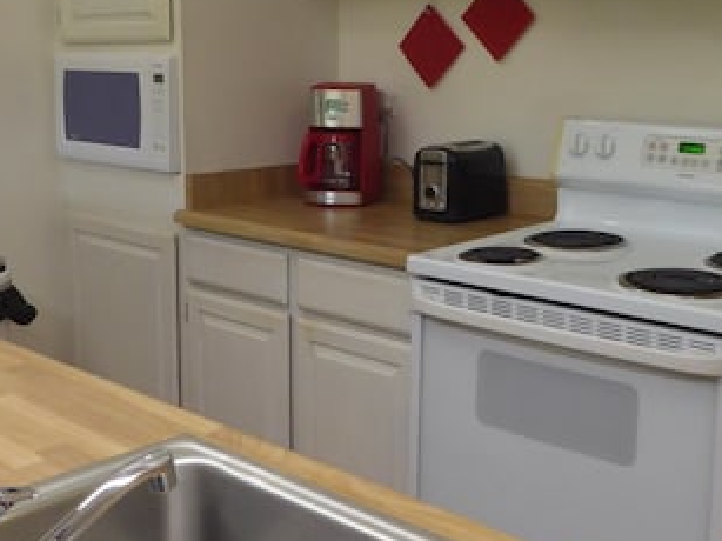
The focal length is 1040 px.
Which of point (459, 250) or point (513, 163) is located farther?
point (513, 163)

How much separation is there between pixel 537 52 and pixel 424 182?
47cm

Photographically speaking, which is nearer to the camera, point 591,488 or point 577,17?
point 591,488

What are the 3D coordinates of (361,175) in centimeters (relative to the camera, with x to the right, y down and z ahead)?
(0, -27, 293)

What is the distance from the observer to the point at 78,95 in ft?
10.4

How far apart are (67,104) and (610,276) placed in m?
1.89

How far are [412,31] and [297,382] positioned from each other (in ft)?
3.51

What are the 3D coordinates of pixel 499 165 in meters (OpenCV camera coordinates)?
(0.37, -0.28, 2.77)

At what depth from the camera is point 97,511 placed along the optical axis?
844 mm

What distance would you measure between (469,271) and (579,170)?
2.01 ft

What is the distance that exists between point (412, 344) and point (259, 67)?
3.70ft

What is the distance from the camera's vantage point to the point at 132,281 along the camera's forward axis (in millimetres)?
3121

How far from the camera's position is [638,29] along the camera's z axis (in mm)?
2540

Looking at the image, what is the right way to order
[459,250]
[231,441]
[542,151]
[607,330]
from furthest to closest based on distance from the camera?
[542,151]
[459,250]
[607,330]
[231,441]

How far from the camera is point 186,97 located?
112 inches

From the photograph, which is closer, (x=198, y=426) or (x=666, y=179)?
(x=198, y=426)

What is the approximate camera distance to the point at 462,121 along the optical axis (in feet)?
9.67

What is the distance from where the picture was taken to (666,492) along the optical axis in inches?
74.5

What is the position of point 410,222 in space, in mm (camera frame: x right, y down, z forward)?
(130, -127, 2719)

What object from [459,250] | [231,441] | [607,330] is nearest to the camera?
[231,441]

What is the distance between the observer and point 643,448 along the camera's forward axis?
1.92 metres

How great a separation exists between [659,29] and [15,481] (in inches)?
75.8

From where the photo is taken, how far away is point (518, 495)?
212 cm
